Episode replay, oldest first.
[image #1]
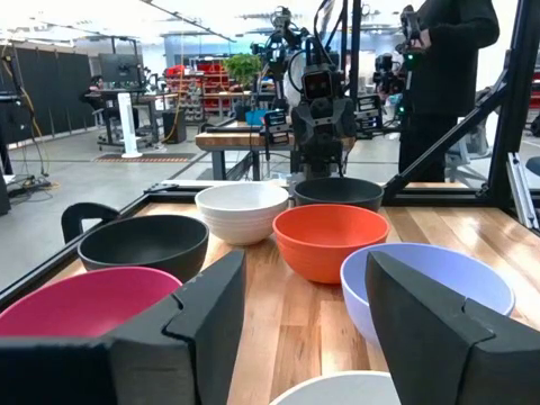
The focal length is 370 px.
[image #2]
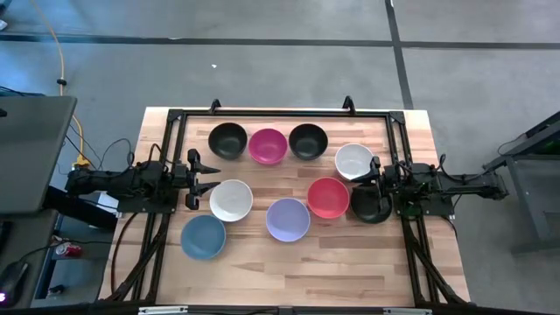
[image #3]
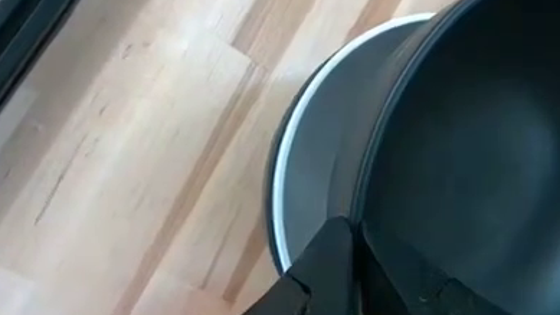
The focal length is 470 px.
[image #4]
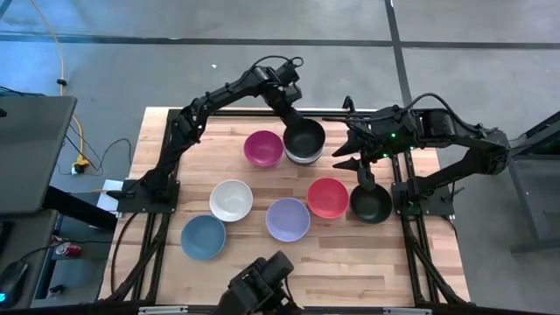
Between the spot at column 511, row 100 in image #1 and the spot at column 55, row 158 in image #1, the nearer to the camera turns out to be the spot at column 511, row 100 in image #1.
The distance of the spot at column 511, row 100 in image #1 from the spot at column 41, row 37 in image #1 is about 568 cm.
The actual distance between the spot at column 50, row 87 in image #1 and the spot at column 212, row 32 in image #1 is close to 229 cm.
